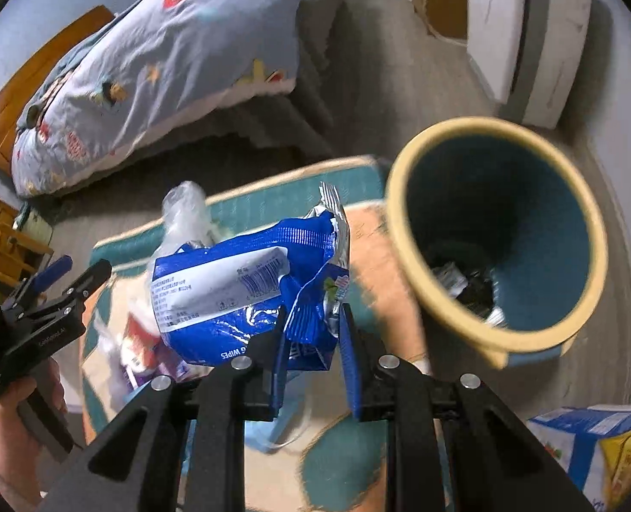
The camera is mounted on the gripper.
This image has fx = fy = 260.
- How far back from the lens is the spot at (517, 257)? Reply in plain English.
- That's 13.3 inches.
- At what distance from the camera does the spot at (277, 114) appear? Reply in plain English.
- Estimated at 17.3 inches.
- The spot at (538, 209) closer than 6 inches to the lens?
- no
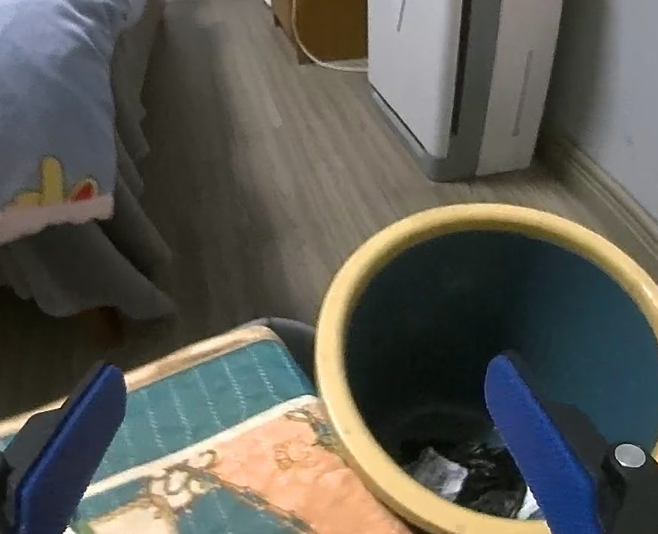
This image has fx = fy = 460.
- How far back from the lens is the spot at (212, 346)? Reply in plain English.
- That's 11.7 inches.
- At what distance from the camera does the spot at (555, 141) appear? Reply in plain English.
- Estimated at 32.4 inches.
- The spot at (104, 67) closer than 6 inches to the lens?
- no
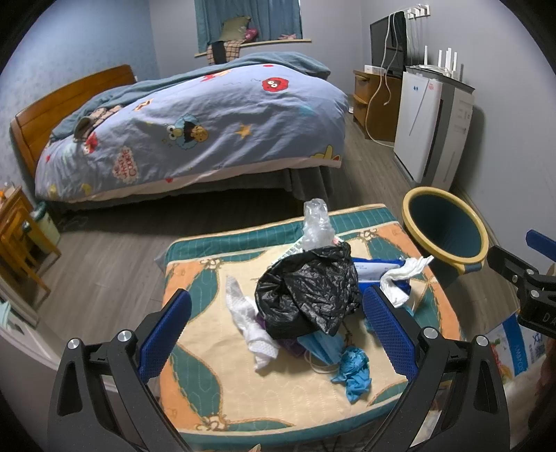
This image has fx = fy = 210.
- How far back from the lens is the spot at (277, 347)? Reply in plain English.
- That's 10.1 inches.
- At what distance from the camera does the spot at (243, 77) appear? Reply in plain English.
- Estimated at 21.2 inches.
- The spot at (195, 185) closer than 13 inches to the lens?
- no
